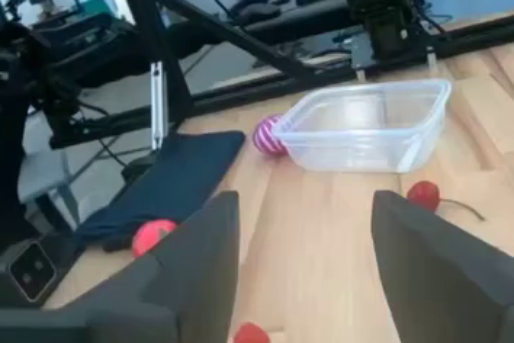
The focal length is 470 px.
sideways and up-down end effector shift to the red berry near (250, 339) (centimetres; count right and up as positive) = [-2.2, -17.8]
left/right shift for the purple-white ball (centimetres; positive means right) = -1.3
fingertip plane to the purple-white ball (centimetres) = 41.7
